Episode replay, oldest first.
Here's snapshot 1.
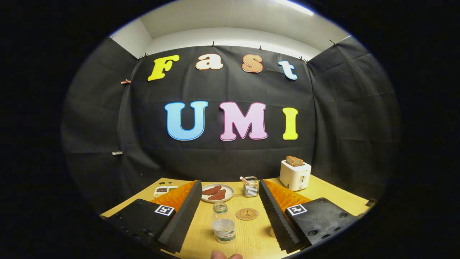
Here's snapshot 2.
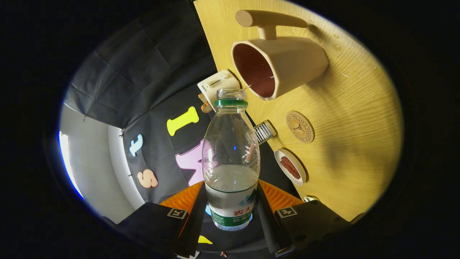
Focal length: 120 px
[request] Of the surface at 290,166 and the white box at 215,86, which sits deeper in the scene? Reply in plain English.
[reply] Farther: the white box at 215,86
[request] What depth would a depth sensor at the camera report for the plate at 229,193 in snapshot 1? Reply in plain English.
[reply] 551 millimetres.
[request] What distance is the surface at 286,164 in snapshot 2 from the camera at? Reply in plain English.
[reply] I'd estimate 395 millimetres.
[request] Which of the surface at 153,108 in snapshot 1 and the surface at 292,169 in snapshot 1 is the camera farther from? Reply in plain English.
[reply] The surface at 153,108 in snapshot 1 is further away.
